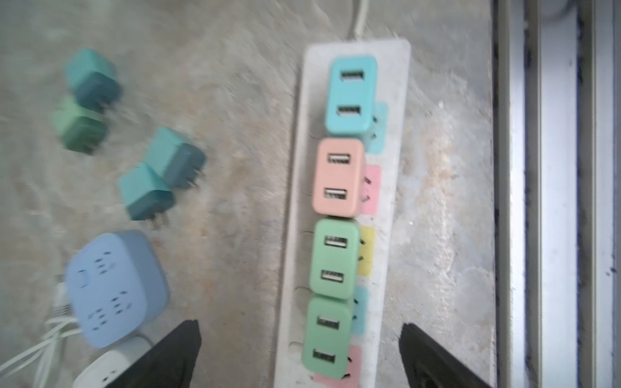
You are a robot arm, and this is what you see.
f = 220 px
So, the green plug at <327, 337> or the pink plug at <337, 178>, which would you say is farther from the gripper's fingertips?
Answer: the pink plug
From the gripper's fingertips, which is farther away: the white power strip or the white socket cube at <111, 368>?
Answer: the white socket cube
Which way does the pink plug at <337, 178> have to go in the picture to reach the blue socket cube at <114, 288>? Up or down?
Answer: down
